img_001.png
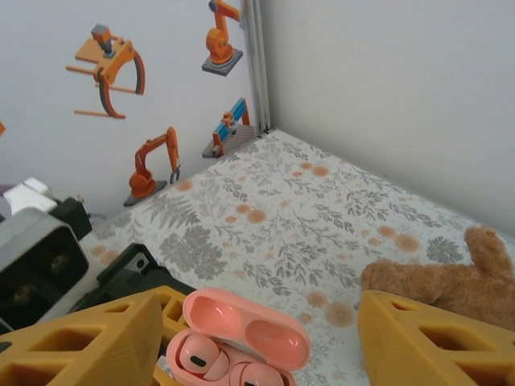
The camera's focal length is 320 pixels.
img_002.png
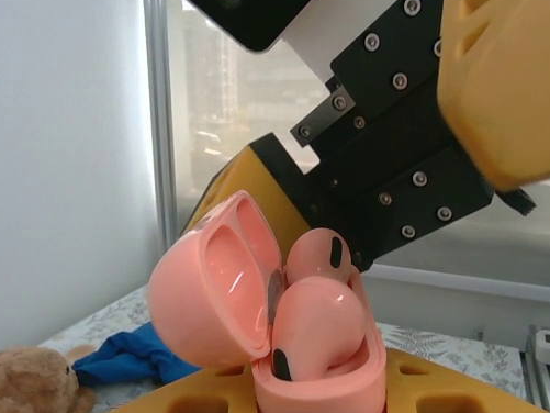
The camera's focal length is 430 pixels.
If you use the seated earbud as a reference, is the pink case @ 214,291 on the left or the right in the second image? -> left
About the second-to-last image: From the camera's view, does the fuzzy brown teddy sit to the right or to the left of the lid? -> right
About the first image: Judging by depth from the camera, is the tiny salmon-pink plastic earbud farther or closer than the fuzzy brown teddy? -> closer
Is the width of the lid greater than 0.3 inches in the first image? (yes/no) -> yes
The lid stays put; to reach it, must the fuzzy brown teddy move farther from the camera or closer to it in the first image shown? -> closer
